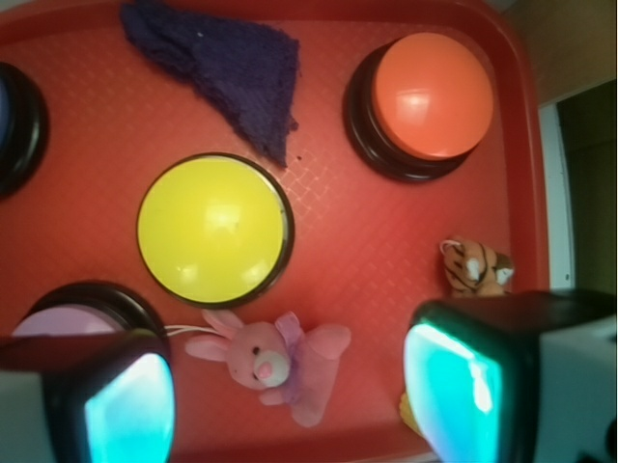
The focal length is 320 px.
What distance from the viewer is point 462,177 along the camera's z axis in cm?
20.6

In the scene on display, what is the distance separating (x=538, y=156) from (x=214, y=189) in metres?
0.208

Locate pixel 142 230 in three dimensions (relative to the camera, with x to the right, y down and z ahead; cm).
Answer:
(-7.3, -0.3, 15.3)

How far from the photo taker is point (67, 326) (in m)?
0.150

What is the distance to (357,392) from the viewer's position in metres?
0.200

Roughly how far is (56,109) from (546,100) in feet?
1.014

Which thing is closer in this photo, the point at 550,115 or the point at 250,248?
the point at 250,248

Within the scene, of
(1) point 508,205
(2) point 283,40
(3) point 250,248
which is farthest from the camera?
(1) point 508,205

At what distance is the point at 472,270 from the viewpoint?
0.171m

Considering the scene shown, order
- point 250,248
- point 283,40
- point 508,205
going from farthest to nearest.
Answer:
point 508,205
point 283,40
point 250,248

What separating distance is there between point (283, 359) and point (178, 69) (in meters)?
0.168

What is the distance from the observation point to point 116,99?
18.3cm

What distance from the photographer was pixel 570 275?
0.225 meters

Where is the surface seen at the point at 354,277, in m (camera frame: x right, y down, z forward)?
(0.038, 0.026, 0.198)

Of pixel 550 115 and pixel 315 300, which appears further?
pixel 550 115

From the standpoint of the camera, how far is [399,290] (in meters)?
0.202

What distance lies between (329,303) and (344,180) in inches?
3.00

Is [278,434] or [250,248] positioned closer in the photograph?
[250,248]

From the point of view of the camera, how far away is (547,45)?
0.596 ft

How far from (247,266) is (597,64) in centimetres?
22.1

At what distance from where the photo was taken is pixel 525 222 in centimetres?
20.4

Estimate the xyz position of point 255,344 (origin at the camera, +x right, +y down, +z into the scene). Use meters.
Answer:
(-0.020, 0.058, 0.168)
